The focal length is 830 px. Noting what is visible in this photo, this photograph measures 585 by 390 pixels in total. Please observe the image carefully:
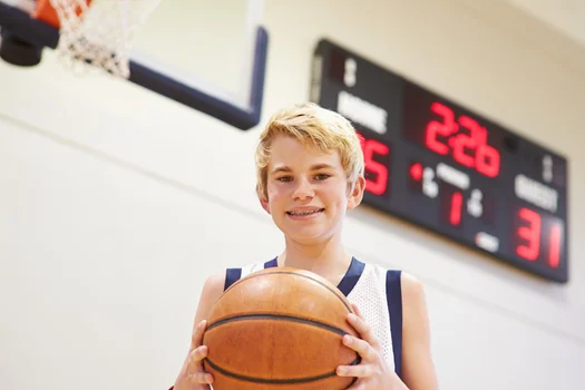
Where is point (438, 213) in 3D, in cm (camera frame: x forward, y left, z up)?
(409, -72, -9)

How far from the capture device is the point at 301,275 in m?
1.56

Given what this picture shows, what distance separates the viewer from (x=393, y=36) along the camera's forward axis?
176 inches

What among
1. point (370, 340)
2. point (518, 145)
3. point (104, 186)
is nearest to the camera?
point (370, 340)

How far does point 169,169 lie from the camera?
340 cm

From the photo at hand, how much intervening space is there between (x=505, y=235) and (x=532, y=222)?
0.78 ft

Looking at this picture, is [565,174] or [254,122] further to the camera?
[565,174]

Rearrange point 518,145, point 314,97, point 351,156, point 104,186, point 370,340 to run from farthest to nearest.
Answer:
point 518,145 > point 314,97 > point 104,186 > point 351,156 > point 370,340

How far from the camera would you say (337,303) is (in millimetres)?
1515

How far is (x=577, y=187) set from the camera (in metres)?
5.02

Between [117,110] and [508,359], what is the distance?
2.33m

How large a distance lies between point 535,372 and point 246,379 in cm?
320

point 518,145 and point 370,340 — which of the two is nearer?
point 370,340

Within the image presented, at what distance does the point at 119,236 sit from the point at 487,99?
2.49 m

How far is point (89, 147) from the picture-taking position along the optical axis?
10.6 ft

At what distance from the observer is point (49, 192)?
309 cm

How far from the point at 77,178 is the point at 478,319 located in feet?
7.03

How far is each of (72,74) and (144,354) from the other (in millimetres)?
1120

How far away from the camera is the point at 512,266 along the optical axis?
440 centimetres

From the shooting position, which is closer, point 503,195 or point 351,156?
point 351,156

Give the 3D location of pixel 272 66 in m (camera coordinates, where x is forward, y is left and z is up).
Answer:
(3.90, 0.09, 0.61)

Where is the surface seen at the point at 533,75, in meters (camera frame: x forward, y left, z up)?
(5.13, -1.50, 0.75)

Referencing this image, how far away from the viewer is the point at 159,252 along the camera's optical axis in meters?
3.27
